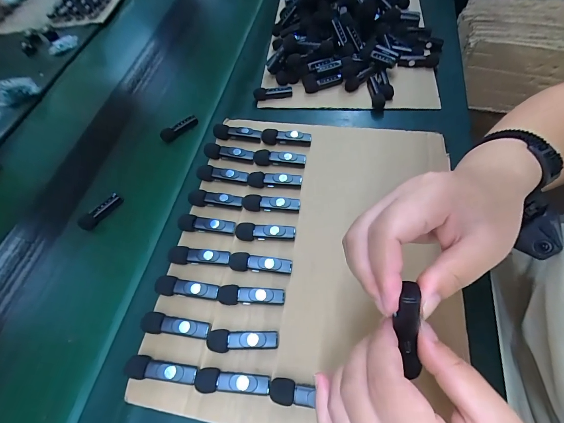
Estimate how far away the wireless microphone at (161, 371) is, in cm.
26.8
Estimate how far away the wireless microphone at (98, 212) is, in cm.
43.6
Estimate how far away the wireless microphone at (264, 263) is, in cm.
31.1
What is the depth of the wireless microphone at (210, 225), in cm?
33.3
